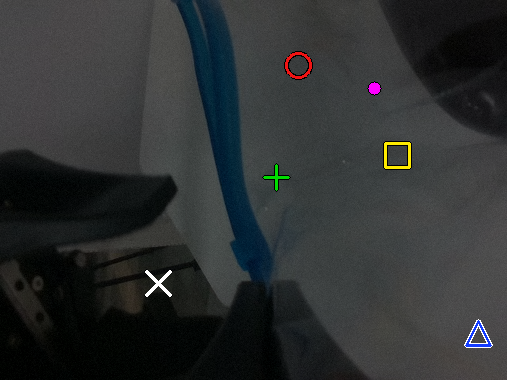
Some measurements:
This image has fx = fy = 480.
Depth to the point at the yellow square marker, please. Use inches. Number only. 12.3
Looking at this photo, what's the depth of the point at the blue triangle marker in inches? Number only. 10.4
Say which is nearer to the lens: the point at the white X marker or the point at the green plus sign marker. point at the green plus sign marker
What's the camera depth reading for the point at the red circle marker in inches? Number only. 15.8
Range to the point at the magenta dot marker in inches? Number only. 12.9
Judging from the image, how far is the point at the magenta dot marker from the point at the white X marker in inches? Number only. 114.1
